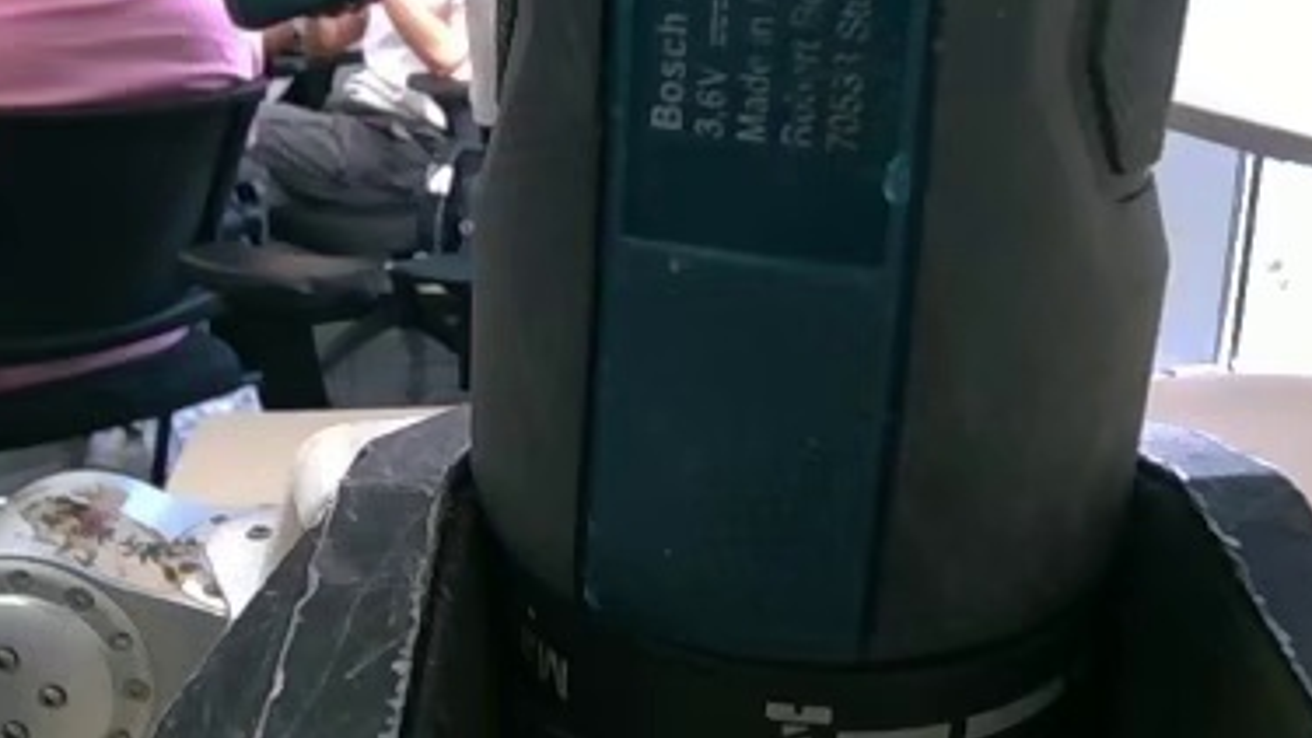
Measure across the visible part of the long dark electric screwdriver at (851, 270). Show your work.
Real size: about 3.4 cm
Endpoints: (481, 257), (1159, 282)
Apparent size = sqrt((1159 - 481)^2 + (282 - 257)^2) = 678 px
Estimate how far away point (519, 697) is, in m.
0.079
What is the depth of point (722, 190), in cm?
6.3
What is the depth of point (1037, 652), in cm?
7.3
